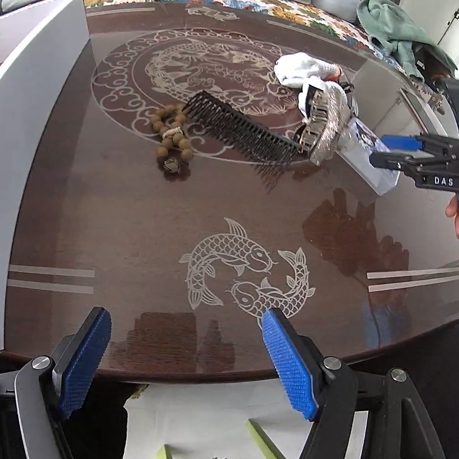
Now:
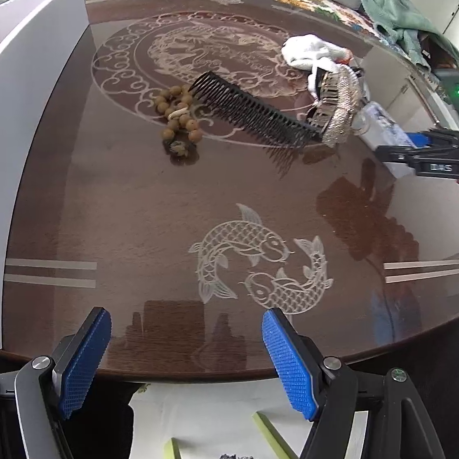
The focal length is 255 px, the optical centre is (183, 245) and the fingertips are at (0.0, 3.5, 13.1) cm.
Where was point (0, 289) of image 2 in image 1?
[4, 293]
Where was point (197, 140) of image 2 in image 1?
[189, 158]
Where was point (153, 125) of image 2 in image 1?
[148, 142]
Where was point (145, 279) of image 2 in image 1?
[140, 287]
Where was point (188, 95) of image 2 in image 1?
[182, 114]
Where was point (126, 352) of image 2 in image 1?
[122, 353]
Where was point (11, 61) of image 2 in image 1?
[18, 76]
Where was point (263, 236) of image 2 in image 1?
[249, 248]
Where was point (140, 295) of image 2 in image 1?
[134, 301]
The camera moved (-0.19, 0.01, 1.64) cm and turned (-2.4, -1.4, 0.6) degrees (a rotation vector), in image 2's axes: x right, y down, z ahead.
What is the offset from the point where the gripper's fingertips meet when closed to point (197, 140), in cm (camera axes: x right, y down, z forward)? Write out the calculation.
In image 1: (189, 158)
Lens distortion: small
With the camera's turn undone = (189, 158) rotated by (2.4, 1.4, -0.6) degrees = (194, 146)
Disparity in y = 146 - 140 = 6 px, too small to triangulate
Depth ≈ 19.5 cm
Right of the camera ≈ 1.1 cm
Down from the camera ≈ -8.5 cm
From the fingertips = (right, down, depth) - fingertips = (1.1, -8.5, 19.5) - (0.0, 3.5, 13.1) = (1.1, -12.0, 6.4) cm
Is that point where the fingertips would close? no
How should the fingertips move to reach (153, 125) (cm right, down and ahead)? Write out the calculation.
In image 1: (148, 142)
Lens distortion: too large to triangulate
Depth ≈ 21.5 cm
Right of the camera ≈ -2.8 cm
Down from the camera ≈ -11.1 cm
From the fingertips = (right, down, depth) - fingertips = (-2.8, -11.1, 21.5) - (0.0, 3.5, 13.1) = (-2.8, -14.6, 8.4) cm
Is that point where the fingertips would close? no
